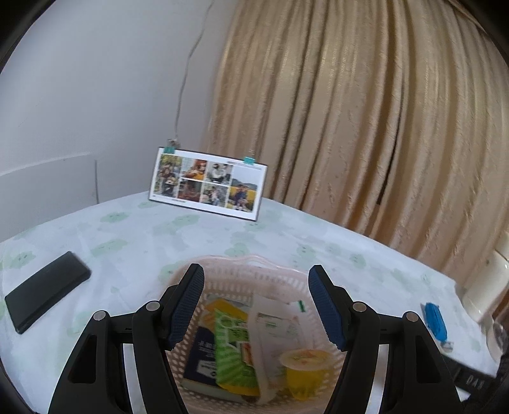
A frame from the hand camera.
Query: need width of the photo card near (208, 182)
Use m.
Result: 0.141m
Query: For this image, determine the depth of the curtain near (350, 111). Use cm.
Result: 76.7cm
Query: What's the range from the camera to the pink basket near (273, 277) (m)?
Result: 0.213m
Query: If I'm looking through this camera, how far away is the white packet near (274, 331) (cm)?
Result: 16.2cm
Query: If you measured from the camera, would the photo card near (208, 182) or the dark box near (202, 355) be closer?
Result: the dark box
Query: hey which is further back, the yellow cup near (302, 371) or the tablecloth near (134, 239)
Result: the tablecloth
